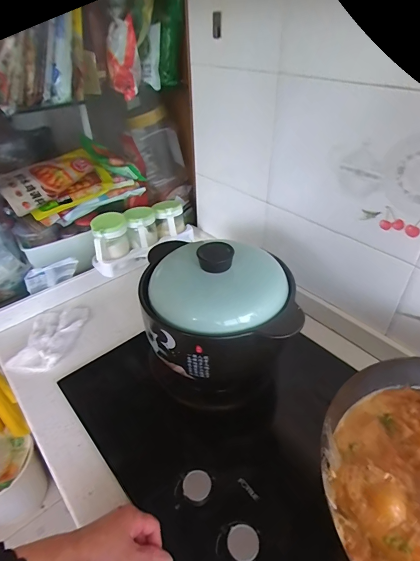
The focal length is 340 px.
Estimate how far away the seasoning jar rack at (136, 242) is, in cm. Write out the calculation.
Endpoints: (93, 267), (190, 225)
Actual size ≈ 26.9 cm
Size in the image = √((190 − 93)² + (267 − 225)²) = 106 px
Depth = focal length × actual size / size in the image = 340 × 26.9 / 106 = 86.3 cm
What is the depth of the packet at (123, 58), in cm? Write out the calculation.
Endpoints: (115, 18), (130, 101)
Actual size ≈ 17.5 cm
Size in the image = √((130 − 115)² + (101 − 18)²) = 84 px
Depth = focal length × actual size / size in the image = 340 × 17.5 / 84 = 70.8 cm
